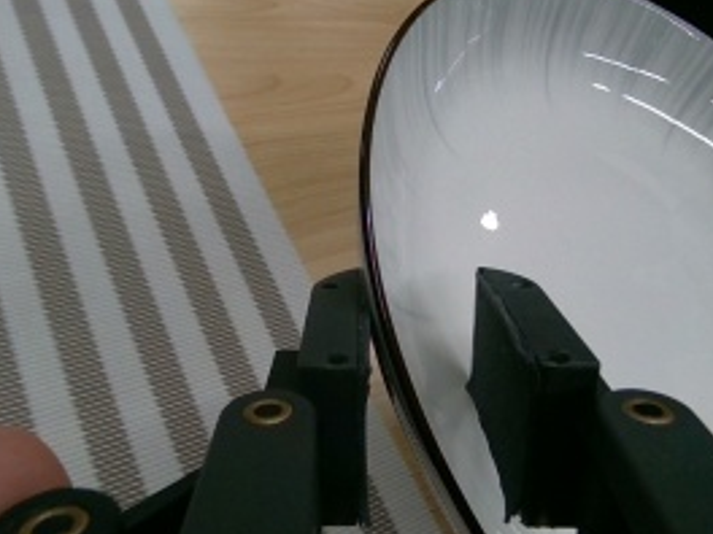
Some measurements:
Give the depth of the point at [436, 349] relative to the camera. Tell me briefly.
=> Maybe 11.5 centimetres.
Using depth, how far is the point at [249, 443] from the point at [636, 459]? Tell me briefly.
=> Straight line: 4.1 centimetres.
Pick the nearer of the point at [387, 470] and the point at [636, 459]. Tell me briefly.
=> the point at [636, 459]
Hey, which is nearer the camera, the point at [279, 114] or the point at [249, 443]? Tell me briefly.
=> The closer one is the point at [249, 443].
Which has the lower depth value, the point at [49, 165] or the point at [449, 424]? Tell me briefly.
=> That would be the point at [449, 424].
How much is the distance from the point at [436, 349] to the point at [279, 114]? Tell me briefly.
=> It comes to 19.8 centimetres.
